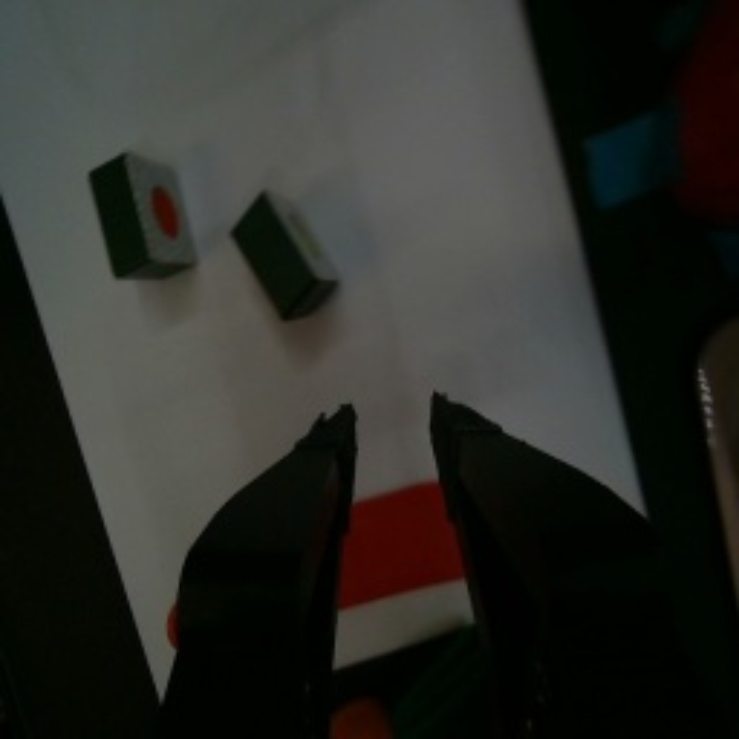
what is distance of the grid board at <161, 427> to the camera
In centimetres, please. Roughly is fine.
grid board not found
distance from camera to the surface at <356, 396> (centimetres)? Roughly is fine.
22
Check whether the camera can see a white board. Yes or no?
yes
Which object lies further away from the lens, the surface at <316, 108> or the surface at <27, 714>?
surface at <27, 714>
